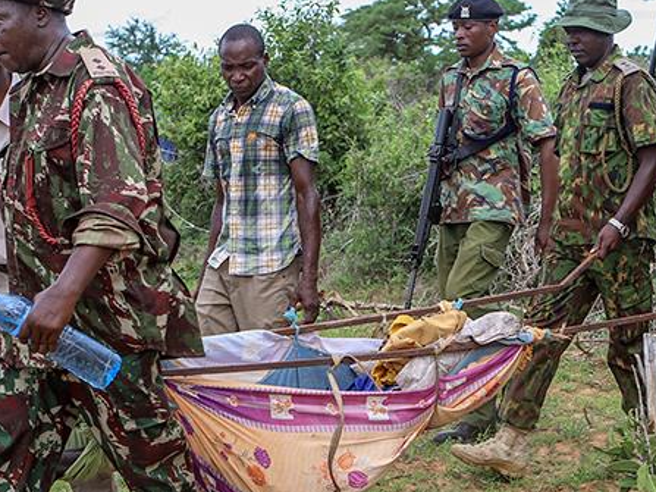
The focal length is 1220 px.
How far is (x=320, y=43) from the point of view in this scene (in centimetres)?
972

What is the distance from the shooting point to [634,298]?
5064 mm

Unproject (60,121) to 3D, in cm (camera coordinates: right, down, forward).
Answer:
(-69, -32, 320)

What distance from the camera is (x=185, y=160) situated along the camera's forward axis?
10302 mm

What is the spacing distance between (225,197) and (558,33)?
8.04 metres

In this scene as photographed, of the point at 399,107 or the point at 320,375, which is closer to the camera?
the point at 320,375

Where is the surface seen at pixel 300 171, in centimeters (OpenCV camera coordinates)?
(-12, -32, 515)

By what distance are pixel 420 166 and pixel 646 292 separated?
14.5 feet

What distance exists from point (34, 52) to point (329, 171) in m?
6.79

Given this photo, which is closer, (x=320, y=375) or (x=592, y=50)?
(x=320, y=375)

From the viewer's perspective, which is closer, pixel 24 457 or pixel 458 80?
pixel 24 457

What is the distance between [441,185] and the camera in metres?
5.60

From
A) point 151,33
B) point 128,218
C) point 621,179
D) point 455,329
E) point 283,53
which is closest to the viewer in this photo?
point 128,218

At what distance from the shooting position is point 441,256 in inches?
222

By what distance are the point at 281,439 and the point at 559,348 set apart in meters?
1.40

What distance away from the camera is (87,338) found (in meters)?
3.24

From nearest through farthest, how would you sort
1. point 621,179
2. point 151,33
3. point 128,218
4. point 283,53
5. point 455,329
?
1. point 128,218
2. point 455,329
3. point 621,179
4. point 283,53
5. point 151,33

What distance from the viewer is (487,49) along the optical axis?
5.48 meters

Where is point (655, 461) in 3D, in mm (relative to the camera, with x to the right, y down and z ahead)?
(868, 572, 3213)

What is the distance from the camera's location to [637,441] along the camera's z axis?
331 centimetres

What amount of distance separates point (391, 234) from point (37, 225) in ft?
21.2

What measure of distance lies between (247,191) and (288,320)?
0.75 metres

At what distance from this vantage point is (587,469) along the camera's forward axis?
5204 mm
